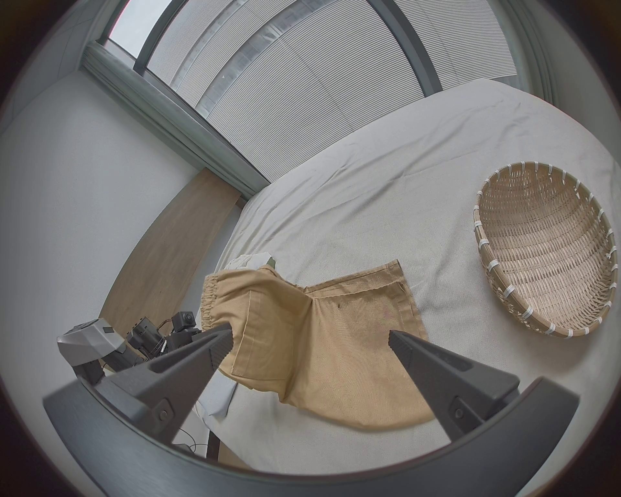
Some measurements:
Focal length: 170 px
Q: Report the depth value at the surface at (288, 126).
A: around 1.00 metres
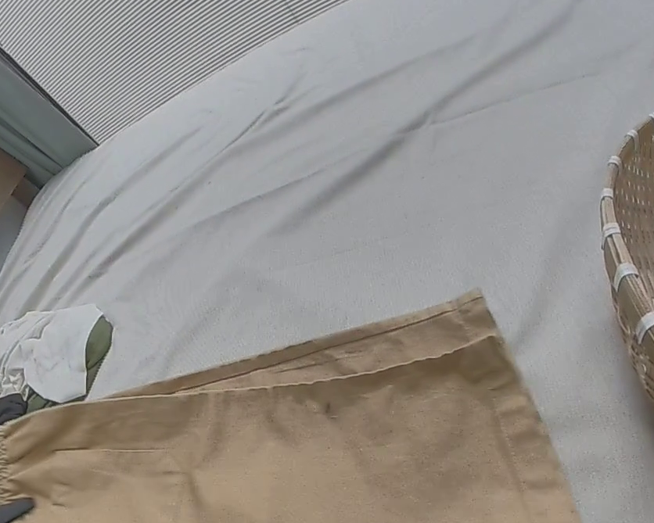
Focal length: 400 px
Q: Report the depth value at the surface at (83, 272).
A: around 0.64 metres
